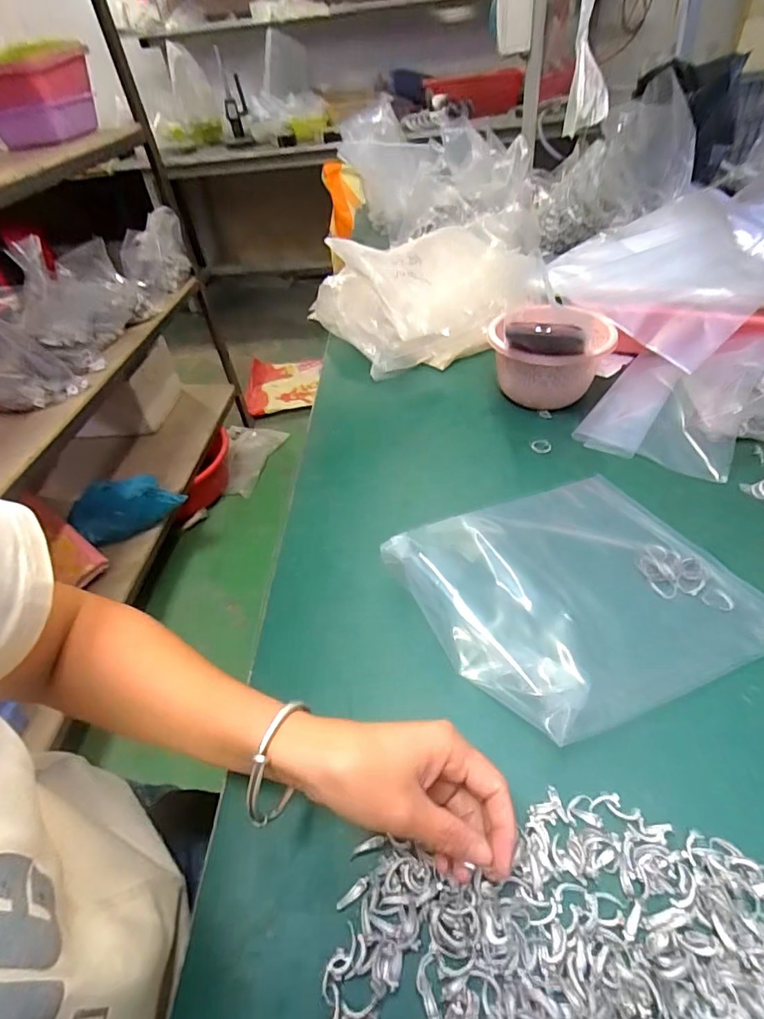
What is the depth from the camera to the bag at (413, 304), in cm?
76.9
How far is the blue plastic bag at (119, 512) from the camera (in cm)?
125.3
